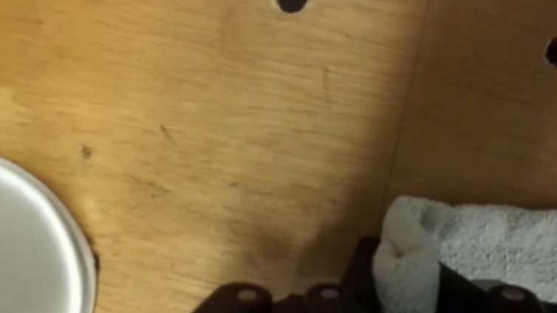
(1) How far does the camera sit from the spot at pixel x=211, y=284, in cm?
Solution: 17.8
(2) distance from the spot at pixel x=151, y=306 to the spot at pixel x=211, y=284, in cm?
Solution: 2.3
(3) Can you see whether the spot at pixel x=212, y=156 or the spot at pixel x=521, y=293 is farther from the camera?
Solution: spot at pixel x=212, y=156
